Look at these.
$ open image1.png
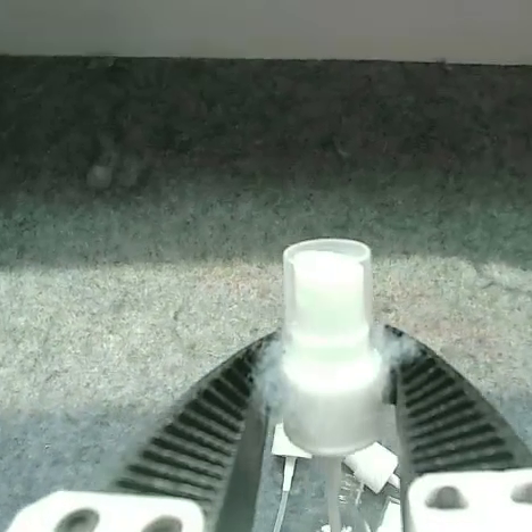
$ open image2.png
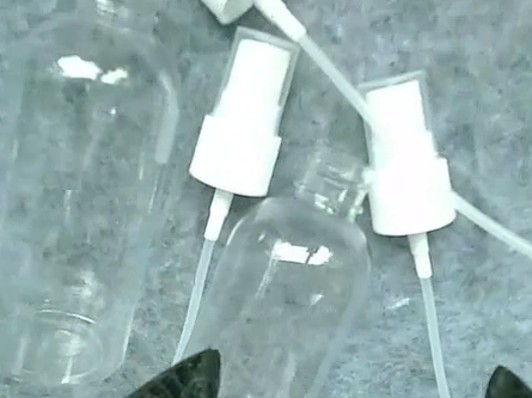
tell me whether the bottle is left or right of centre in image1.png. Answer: right
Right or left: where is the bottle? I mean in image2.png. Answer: left
